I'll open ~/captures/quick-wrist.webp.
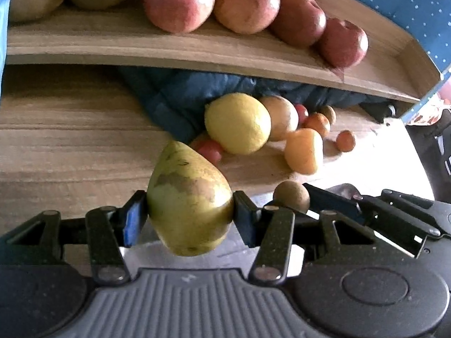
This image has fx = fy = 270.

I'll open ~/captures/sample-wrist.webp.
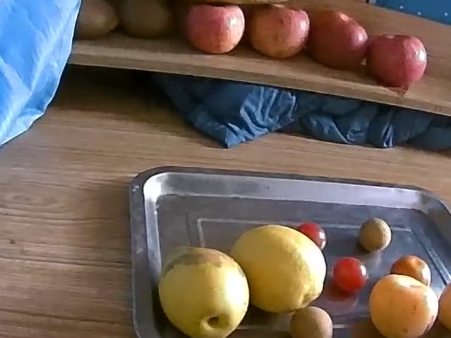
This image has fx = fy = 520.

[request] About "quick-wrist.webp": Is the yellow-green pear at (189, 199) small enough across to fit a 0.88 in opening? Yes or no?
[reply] No.
